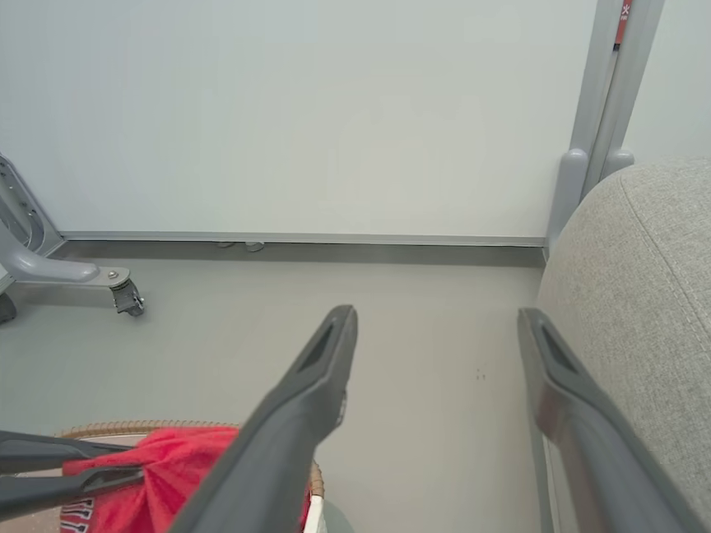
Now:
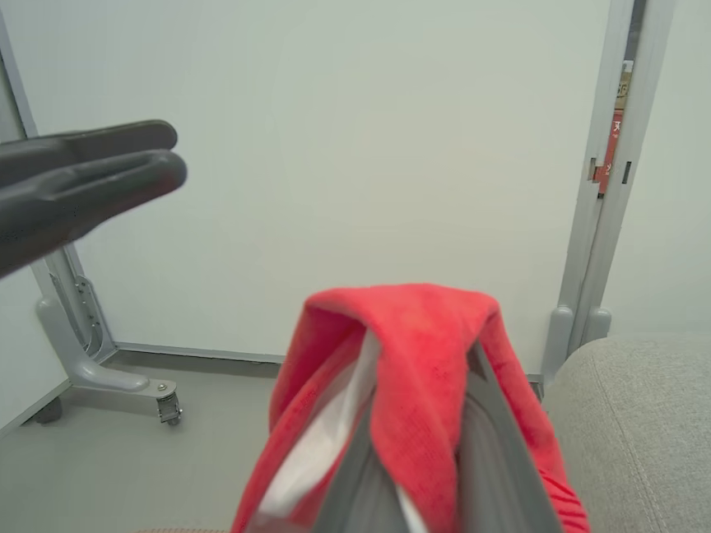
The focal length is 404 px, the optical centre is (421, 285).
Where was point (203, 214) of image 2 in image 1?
[114, 54]
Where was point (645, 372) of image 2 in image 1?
[700, 192]
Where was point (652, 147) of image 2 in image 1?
out of view
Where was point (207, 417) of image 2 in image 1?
[174, 305]
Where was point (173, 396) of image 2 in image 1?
[128, 284]
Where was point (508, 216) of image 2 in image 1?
[507, 24]
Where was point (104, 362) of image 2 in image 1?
[51, 254]
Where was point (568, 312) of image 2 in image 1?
[581, 156]
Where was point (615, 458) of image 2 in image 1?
[660, 302]
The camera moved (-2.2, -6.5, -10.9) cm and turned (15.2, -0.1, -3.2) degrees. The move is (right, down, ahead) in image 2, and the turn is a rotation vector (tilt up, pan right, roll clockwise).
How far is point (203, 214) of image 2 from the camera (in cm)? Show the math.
Same point in image 1: (114, 54)
Lens distortion: too large to triangulate
Estimated depth ≈ 73.3 cm
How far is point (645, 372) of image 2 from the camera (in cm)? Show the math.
Same point in image 1: (700, 192)
Lens distortion: small
Without the rotation = (700, 192) rotated by (-15.2, 0.1, 3.2) degrees = (697, 316)
Parallax in y = 316 - 372 = -56 px
Pixels from centre = 316 - 285 = 31 px
Depth = (focal length × move down - pixels from centre × move ahead) / parallax = (404 × (-6.5) - 31 × (-10.9)) / (-56) = (-2626 - (-337.9)) / (-56) = -2288.1 / (-56) = 40.9 cm
